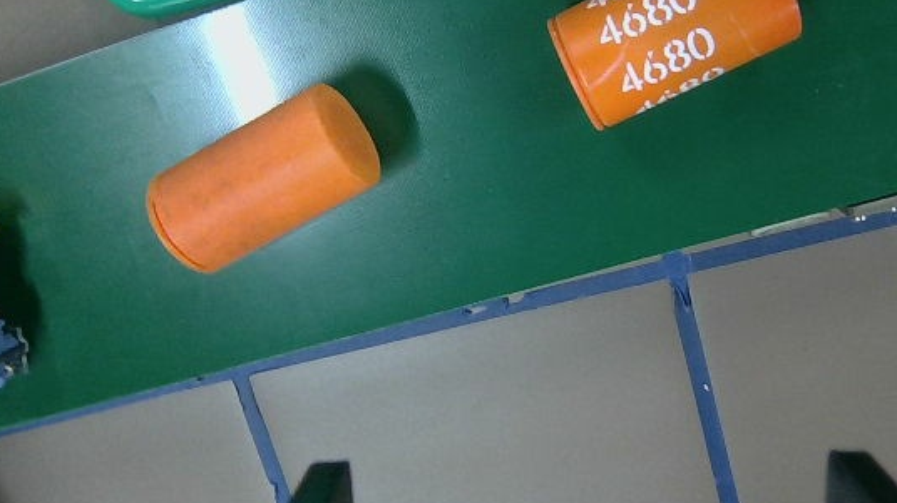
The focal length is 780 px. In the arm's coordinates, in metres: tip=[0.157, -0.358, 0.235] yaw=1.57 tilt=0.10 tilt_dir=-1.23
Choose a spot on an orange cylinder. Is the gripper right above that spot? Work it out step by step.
Orange cylinder: at (715, 5)
Going straight down, the gripper lands at: (593, 274)
Offset right in the image ≈ 0.041 m
Offset up in the image ≈ 0.103 m
Image right, in the arm's axes = (cos(yaw), sin(yaw)) = (cos(1.57), sin(1.57)) = (0.001, 1.000)
Image up, in the arm's axes = (-sin(yaw), cos(yaw)) = (-1.000, 0.001)
Move = offset right × image right + offset up × image up = 0.041 × (0.001, 1.000) + 0.103 × (-1.000, 0.001) = (-0.103, 0.041) m
Goal = tip + move = (0.157, -0.358) + (-0.103, 0.041) = (0.054, -0.317) m
Distance to move = √((-0.103)² + 0.041²) = 0.111 m
Lined up (within 0.02 m)? 0.111 ≥ 0.02, so no
